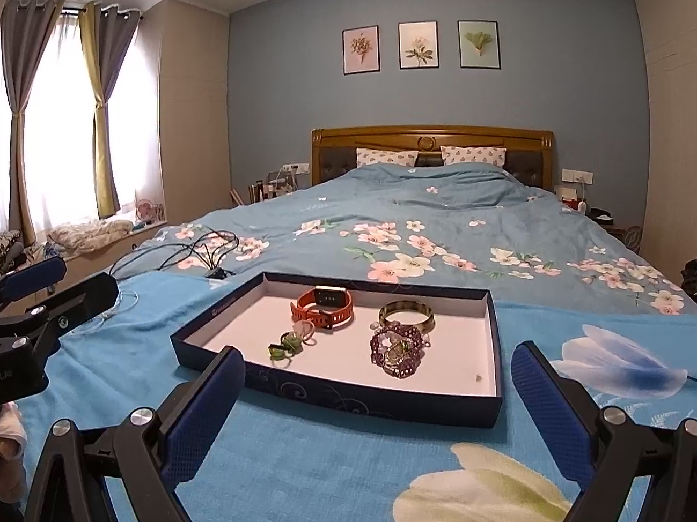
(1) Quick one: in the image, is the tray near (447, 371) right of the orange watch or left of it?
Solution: Right
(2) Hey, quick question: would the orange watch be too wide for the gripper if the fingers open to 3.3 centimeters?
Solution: Yes
